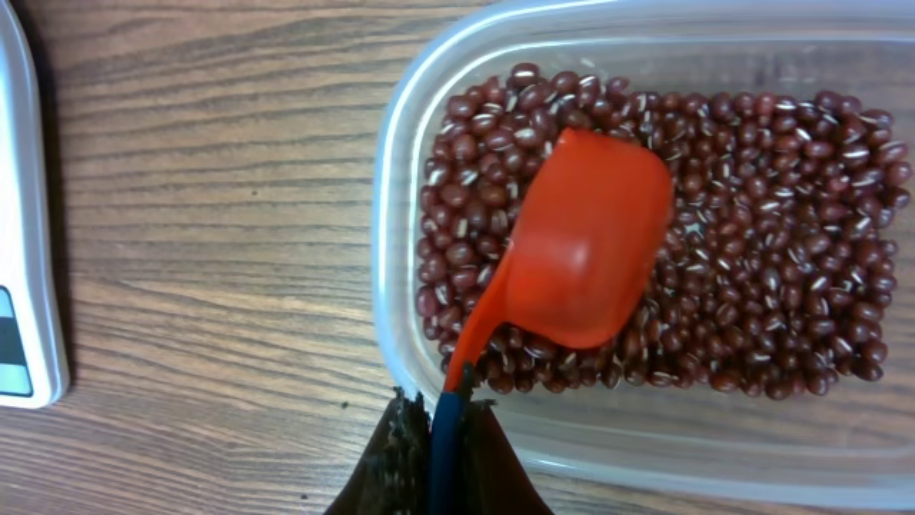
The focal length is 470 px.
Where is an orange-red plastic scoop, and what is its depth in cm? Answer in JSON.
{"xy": [574, 271], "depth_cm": 12.0}
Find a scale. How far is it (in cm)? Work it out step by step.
Location: (33, 358)
Endpoints: (34, 73), (34, 406)
Size in the image = 406 - 73 = 333 px
Real size ≈ 15.4 cm
Distance = focal length × real size / size in the image = 470 × 15.4 / 333 = 21.7 cm
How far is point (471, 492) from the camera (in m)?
0.06
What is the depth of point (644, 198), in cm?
12.3
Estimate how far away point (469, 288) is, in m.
0.14
